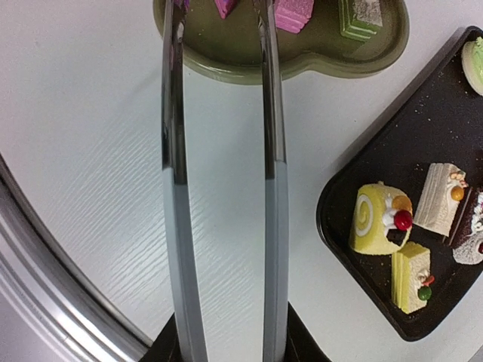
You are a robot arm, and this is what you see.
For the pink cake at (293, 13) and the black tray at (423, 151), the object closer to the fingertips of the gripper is the pink cake.
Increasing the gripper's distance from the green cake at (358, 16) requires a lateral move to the left.
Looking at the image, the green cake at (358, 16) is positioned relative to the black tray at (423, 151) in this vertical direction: up.
